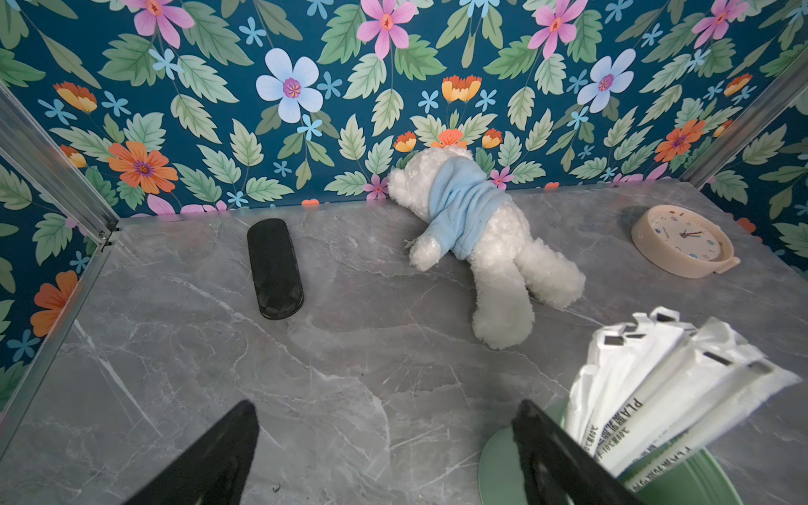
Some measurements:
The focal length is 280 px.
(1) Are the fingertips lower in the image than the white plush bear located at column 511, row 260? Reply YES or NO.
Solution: YES
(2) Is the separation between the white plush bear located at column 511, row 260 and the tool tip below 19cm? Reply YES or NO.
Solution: NO
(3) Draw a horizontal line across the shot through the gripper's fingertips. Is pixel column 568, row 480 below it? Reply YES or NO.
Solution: YES
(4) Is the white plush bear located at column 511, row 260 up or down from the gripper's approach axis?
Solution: down
